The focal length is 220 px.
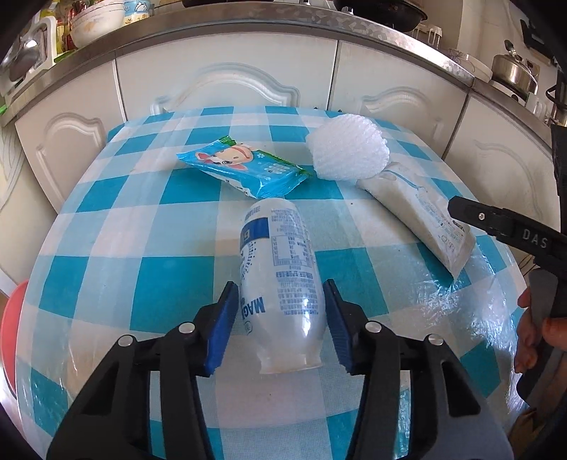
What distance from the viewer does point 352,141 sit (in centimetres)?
17.4

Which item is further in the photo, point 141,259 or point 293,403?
point 141,259

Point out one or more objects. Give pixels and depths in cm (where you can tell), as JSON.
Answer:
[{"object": "blue-checked table", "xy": [106, 283], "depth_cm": 11.6}, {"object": "red bin", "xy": [8, 318]}, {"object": "white foam net", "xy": [348, 152]}, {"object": "empty white plastic bottle", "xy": [280, 269], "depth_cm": 9.6}, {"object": "blue snack wrapper", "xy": [244, 170], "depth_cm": 18.0}, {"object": "steel counter", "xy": [247, 13]}]

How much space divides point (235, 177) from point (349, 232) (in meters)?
0.104

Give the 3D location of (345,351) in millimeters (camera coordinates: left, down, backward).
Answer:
(-25, 45, -70)

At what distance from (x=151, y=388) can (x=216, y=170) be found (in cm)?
17.1

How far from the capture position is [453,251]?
0.492 ft

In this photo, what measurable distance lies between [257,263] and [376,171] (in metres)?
0.154

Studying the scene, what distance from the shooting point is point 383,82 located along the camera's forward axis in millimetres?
335

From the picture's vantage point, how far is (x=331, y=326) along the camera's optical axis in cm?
9.1

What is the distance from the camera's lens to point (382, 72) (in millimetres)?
316

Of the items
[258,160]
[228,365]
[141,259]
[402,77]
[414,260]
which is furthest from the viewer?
[402,77]

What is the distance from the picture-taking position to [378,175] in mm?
195

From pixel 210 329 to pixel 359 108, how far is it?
0.469 metres

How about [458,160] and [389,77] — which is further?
[458,160]

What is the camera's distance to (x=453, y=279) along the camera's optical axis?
14.6cm

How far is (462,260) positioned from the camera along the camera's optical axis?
0.489 ft

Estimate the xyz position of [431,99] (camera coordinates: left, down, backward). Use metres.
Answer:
(-0.366, -0.319, -0.359)
